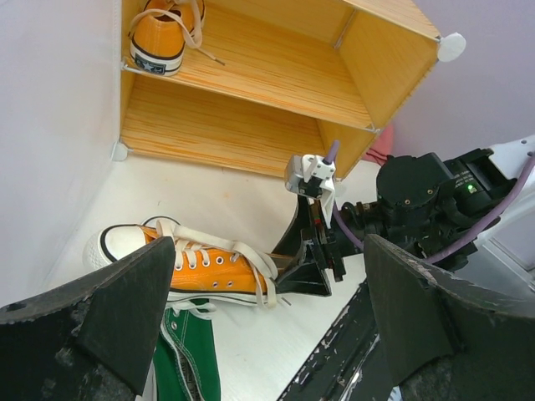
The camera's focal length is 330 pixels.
<question>If the camera had to dodge the green shoe at [185, 359], which way should it dodge, left or right?
A. left
B. right</question>
<answer>B</answer>
<question>For a grab at the centre of this view, which way should the robot correct to get the green shoe at [185, 359], right or left?
A. left
B. right</question>
<answer>A</answer>
